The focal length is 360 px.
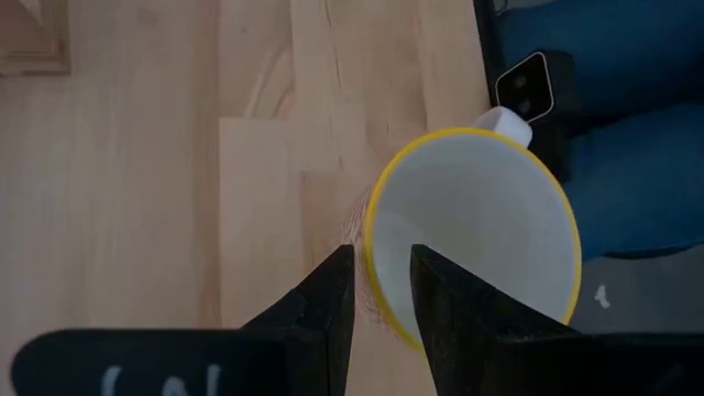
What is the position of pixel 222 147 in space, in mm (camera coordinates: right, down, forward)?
(-78, -32, 210)

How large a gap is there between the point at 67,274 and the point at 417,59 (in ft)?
0.83

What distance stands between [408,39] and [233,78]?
5.18 inches

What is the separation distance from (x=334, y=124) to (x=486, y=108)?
12.3 cm

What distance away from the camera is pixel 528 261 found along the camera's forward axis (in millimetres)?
136

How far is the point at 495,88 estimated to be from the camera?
0.26 m

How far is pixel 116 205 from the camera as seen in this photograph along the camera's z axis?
0.19 metres

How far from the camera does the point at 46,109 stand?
187 mm

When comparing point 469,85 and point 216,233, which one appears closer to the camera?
point 216,233

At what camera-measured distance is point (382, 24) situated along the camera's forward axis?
261mm

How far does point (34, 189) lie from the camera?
178 mm

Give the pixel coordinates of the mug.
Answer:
(473, 237)

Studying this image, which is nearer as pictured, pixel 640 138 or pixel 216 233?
pixel 216 233

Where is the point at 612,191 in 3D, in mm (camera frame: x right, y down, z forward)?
(309, -12, 423)

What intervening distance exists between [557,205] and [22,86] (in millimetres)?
264

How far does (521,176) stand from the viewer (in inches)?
5.29

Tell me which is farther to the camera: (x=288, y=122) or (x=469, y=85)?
(x=469, y=85)

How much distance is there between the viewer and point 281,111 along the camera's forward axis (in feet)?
0.74
